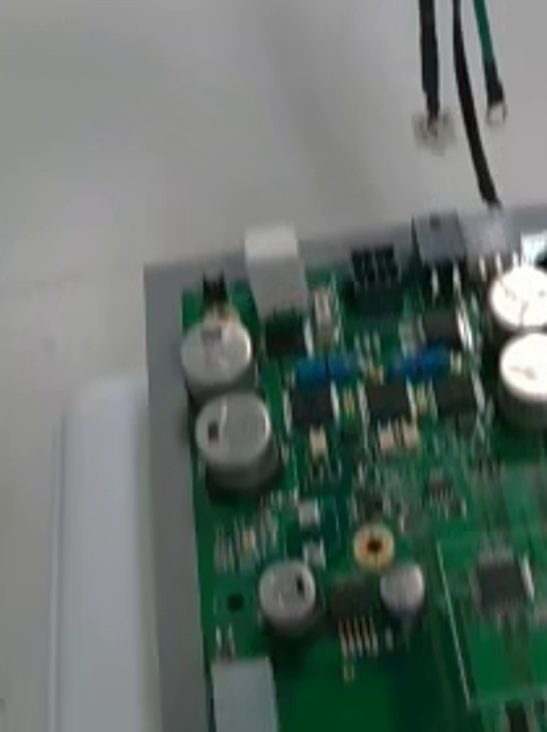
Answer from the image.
Prompt: Camera-to-board at pixel (537, 522) range (millimetres)?
Response: 229

Prompt: Which object has the greater depth, the point at (58, 272) or the point at (35, 3)?
Response: point at (35, 3)

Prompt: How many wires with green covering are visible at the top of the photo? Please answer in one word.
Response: One

Prompt: Would you say the point at (459, 655) is behind the point at (316, 217), depth-wise, from the camera's view? True or false?
Response: false

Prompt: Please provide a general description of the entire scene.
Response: A green circuit board populated with electronic components, including silver cylindrical parts, rests on a grey backing. It lies on a pale surface, with a white object along its left side and some wiring at the upper right. The image is somewhat blurry.

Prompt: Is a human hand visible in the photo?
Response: No, none is visible.

Prompt: the point at (162, 584) or the point at (165, 74) nearer to camera
Response: point at (162, 584)

